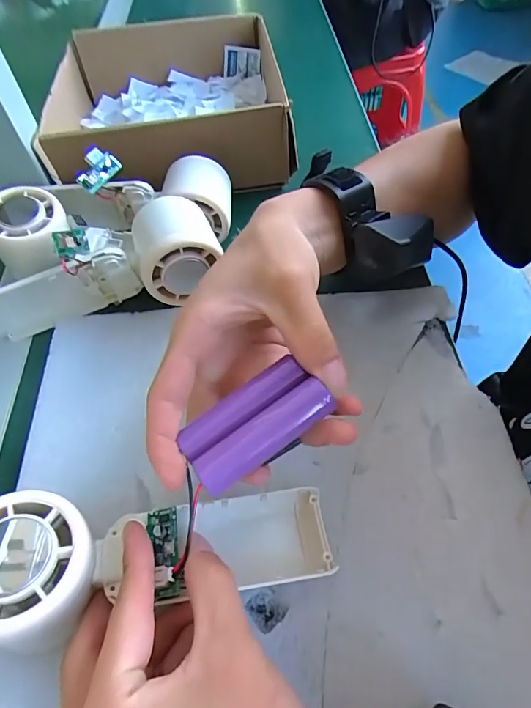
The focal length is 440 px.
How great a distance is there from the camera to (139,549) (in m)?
0.189

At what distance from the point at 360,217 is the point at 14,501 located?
9.48 inches

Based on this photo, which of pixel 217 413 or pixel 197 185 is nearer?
pixel 217 413

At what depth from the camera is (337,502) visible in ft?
0.778

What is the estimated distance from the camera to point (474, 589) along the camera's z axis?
0.209m

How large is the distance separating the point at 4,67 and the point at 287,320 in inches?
12.20

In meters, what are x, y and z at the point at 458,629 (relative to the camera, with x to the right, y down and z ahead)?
(0.089, 0.126, 0.201)

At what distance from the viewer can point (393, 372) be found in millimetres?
282

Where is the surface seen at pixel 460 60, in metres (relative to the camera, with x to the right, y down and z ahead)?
(0.875, -1.317, 1.969)

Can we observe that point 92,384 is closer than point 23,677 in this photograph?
No

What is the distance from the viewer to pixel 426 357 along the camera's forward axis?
285 mm

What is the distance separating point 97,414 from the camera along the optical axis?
0.275 meters

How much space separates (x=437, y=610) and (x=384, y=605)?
2.5 cm

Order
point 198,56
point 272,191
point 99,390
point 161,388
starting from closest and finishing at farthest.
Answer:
point 161,388
point 99,390
point 272,191
point 198,56

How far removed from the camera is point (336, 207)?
0.874 ft

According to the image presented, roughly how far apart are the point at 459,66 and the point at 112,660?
8.173 ft

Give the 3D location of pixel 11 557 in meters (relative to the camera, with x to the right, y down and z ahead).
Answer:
(-0.102, 0.081, 0.177)

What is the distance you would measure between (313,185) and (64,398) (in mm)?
207

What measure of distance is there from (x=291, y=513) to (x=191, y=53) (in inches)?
19.17

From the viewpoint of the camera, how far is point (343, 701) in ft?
0.628

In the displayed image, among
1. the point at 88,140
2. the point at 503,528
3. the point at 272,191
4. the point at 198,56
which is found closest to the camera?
the point at 503,528

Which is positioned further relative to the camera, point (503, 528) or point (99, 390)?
point (99, 390)

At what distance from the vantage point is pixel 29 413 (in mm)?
284
